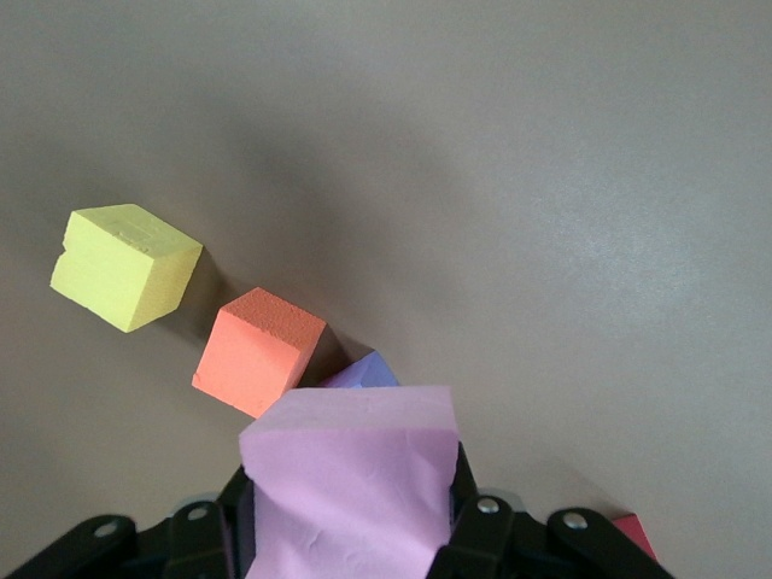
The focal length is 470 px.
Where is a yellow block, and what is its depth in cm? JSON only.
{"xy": [124, 264], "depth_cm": 29.8}
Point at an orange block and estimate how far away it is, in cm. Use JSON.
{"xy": [257, 351], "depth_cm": 29.9}
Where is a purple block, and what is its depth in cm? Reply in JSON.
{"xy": [368, 373], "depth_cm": 31.6}
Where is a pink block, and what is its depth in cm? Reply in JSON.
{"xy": [351, 493], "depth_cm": 13.0}
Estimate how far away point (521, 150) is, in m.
0.298
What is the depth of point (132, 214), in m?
0.332
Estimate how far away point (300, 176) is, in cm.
32.5
